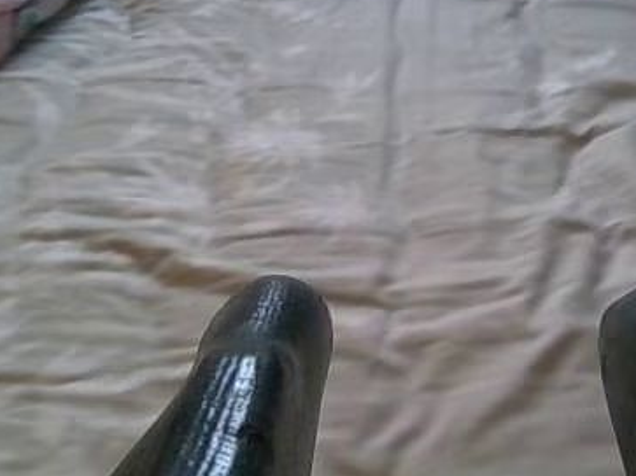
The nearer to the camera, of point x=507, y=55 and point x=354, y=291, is point x=354, y=291.
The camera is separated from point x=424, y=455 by 36 centimetres.
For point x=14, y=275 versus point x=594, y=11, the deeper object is point x=594, y=11.
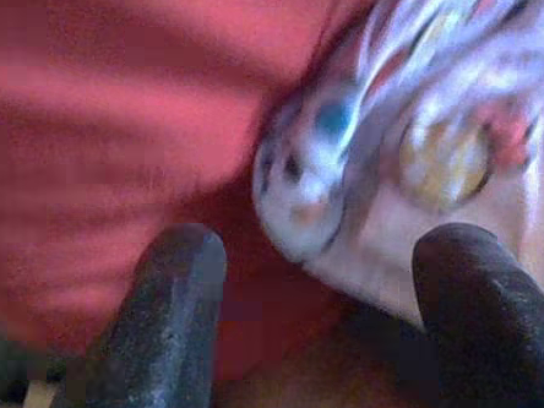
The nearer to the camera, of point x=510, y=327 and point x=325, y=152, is point x=510, y=327.
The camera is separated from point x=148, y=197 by 30 centimetres.
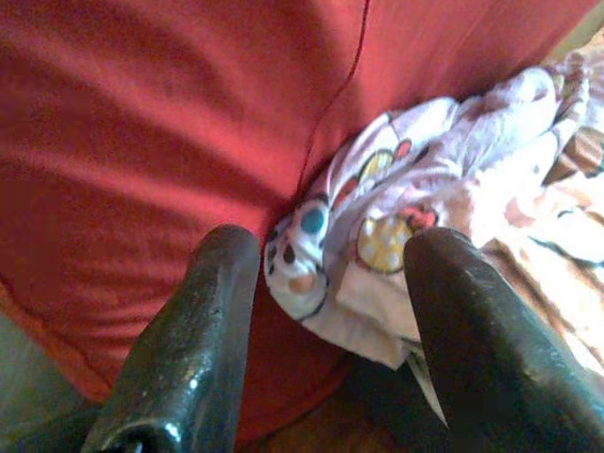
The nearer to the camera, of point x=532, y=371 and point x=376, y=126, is point x=532, y=371.
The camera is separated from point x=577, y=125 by 54 centimetres.
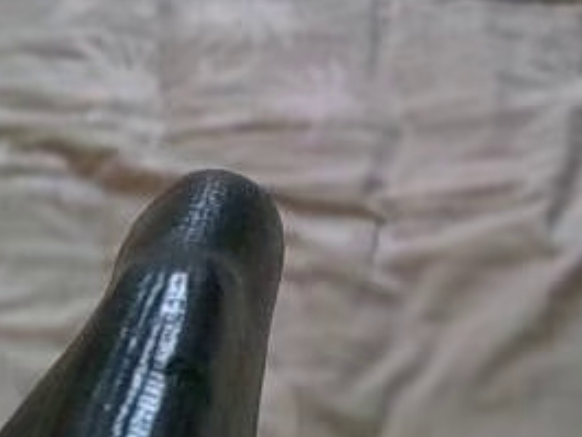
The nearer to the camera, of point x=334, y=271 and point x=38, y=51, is point x=334, y=271.
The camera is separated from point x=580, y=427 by 37 centimetres.
